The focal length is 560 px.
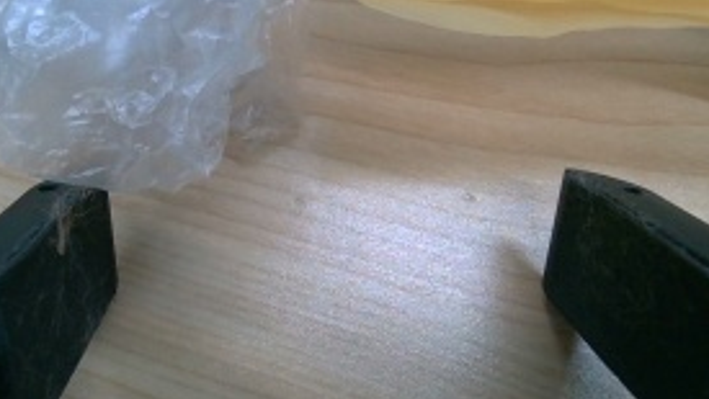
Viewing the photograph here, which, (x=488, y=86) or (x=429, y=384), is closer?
(x=429, y=384)

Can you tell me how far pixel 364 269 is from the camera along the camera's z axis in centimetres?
10.4

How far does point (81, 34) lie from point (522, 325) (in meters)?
0.084

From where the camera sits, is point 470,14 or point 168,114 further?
point 470,14

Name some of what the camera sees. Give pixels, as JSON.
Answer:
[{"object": "crumpled clear plastic bag", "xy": [99, 29]}]

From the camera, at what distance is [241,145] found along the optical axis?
11.2 cm

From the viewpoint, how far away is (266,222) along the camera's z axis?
0.105 meters

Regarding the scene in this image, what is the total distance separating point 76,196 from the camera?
0.238ft

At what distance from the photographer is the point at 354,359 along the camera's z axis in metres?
0.096

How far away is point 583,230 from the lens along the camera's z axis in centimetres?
8.5

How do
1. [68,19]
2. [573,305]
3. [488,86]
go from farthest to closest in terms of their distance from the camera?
[488,86] → [573,305] → [68,19]

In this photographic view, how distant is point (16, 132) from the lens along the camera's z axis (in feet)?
0.214

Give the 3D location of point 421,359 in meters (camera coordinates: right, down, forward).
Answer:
(0.011, 0.027, 0.098)

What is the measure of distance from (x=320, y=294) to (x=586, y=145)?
64 mm

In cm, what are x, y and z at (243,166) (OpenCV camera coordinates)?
(-2.2, -0.7, 11.0)

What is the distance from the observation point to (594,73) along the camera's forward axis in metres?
0.130

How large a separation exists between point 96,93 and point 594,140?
0.322 ft

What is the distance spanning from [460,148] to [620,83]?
4.1 cm
